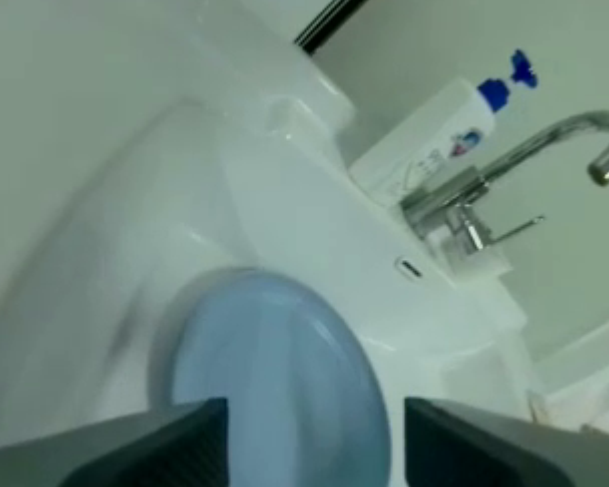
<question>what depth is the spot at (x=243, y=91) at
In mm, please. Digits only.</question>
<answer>267</answer>
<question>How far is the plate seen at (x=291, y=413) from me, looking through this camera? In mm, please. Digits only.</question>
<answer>255</answer>
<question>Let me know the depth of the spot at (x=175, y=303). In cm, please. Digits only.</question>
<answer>24.3</answer>
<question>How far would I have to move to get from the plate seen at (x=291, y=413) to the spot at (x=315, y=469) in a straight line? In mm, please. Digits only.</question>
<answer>58</answer>
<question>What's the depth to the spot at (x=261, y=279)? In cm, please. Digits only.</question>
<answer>30.0</answer>
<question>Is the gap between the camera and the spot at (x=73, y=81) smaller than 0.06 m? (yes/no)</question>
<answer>no</answer>
